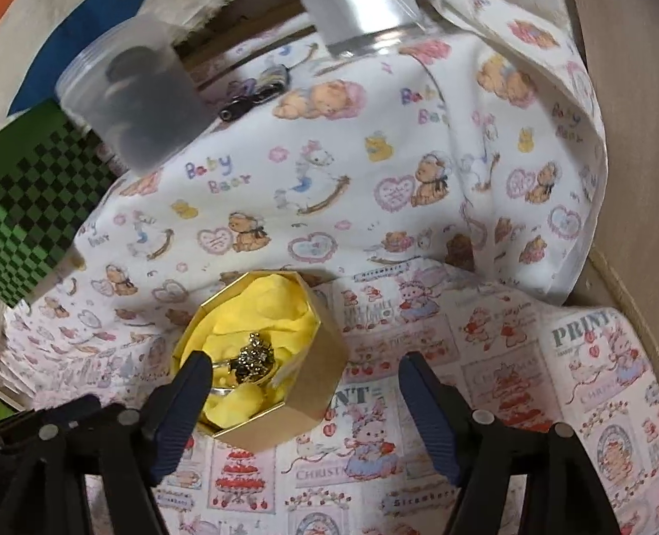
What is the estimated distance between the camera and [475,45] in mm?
121

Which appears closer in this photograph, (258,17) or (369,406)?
(369,406)

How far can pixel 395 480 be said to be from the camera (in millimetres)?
129

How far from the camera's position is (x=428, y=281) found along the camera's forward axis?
0.216 m

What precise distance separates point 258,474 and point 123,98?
25.7 cm

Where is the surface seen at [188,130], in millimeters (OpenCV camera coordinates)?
(-95, -96, 180)

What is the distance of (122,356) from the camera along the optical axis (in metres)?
0.290

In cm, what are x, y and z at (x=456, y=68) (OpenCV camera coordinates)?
(6.9, -10.4, 12.6)

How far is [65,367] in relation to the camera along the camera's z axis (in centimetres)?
33.9

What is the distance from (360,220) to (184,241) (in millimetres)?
130

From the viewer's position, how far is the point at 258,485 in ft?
0.494

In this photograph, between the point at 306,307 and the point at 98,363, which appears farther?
the point at 98,363

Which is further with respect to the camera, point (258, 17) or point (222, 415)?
point (258, 17)

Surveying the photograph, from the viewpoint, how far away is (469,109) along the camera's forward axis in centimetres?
13.8

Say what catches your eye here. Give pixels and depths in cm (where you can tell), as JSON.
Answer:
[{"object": "translucent round container", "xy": [134, 92], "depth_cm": 14.4}, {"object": "gold octagonal box", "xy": [304, 387], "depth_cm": 15.2}, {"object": "green checkered box", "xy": [24, 212]}, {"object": "printed cloth", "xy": [409, 237], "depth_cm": 21.5}]

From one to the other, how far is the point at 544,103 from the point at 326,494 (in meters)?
0.268

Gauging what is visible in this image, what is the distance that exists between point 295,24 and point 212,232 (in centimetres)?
18.9

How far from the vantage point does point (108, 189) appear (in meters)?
0.229
